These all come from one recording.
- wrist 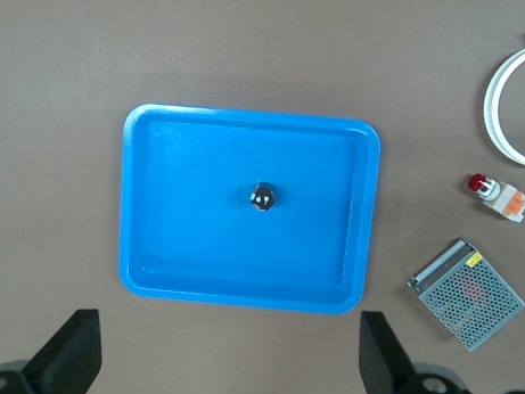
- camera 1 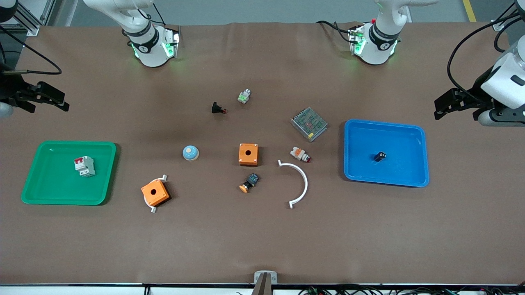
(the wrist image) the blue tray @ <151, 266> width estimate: 34 centimeters
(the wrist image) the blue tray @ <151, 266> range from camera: 63 centimeters
